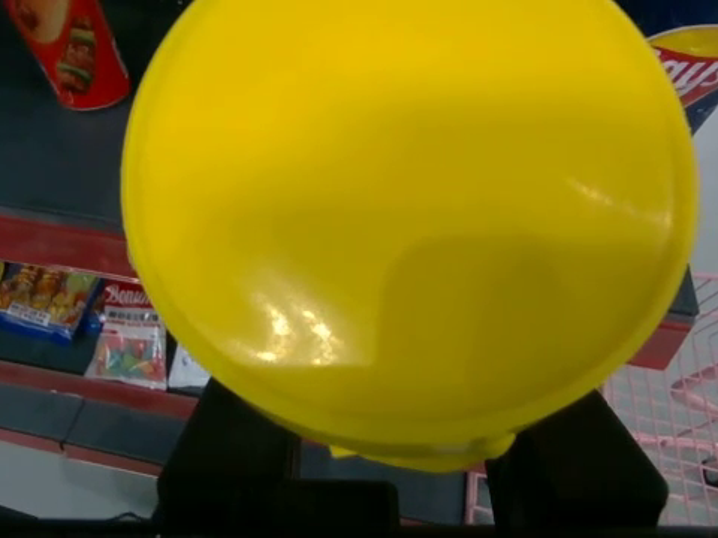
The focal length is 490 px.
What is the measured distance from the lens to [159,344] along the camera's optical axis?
0.739 m

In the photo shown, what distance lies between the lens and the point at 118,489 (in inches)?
42.72

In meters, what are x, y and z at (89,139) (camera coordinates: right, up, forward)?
(-0.235, 0.112, 0.426)

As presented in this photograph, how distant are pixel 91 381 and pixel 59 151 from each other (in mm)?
442

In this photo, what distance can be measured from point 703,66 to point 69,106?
467 millimetres

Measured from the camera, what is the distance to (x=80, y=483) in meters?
1.088

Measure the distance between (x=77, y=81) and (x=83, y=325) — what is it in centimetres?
47.0

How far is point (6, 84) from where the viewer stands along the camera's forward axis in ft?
1.540

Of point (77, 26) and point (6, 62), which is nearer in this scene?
point (77, 26)

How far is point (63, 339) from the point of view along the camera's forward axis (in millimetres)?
753

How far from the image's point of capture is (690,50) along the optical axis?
0.637 ft

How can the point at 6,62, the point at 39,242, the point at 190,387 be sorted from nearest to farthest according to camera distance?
the point at 39,242
the point at 6,62
the point at 190,387

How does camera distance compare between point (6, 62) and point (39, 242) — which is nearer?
point (39, 242)

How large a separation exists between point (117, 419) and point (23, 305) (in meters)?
0.438

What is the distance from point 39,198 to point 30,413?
0.948m

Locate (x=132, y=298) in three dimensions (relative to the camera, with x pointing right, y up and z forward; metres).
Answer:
(-0.351, -0.046, 0.763)

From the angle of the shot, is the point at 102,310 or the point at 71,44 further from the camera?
the point at 102,310

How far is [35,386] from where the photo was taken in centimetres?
76.1

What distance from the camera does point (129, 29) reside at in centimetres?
52.5

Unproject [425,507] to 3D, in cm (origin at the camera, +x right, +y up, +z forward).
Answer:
(13.4, -48.5, 101.2)

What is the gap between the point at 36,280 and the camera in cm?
78.7

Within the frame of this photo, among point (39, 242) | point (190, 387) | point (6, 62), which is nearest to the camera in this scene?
point (39, 242)

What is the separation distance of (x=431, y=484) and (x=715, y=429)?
58.0cm
